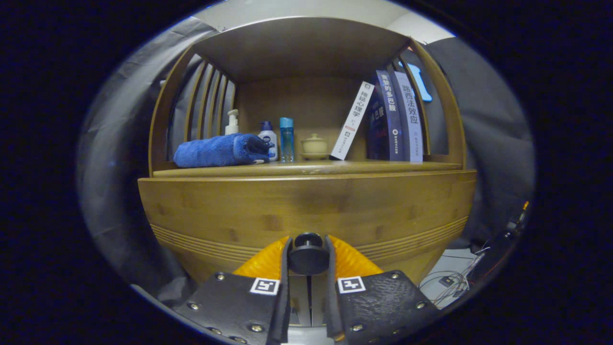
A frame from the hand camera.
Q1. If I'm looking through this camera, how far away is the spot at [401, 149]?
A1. 296 mm

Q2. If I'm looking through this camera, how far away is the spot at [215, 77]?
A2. 306 mm

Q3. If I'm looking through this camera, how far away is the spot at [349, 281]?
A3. 66 mm

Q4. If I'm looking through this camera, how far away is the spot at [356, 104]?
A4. 329 mm

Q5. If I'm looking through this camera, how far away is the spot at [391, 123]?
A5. 292 mm

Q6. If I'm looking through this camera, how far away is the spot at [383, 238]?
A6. 161 mm

